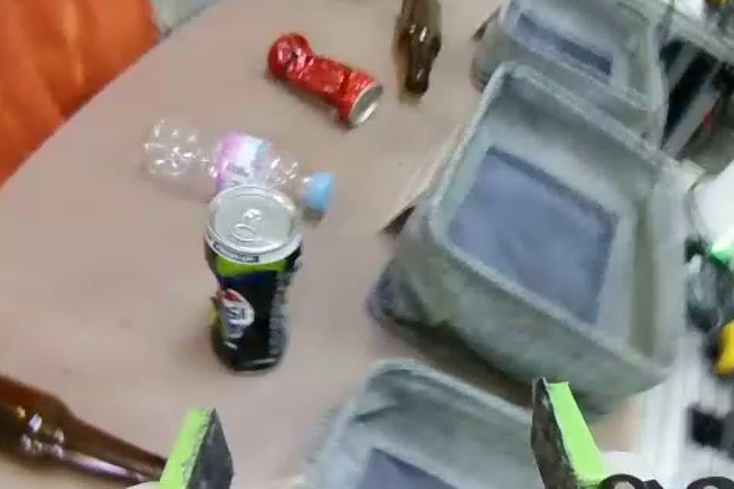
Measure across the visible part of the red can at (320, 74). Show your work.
Physical size ≈ 13.0 cm
Endpoints: (273, 42), (373, 111)
Apparent size = √((373 − 273)² + (111 − 42)²) = 121 px
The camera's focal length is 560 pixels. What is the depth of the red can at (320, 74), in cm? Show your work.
Distance from the camera = focal length × physical size / apparent size = 560 × 13.0 / 121 = 60.2 cm
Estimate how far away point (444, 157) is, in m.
0.571
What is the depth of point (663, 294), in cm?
42.7
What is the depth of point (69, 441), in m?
0.302
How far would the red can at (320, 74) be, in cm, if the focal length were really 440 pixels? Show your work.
Distance from the camera = focal length × physical size / apparent size = 440 × 13.0 / 121 = 47.3 cm
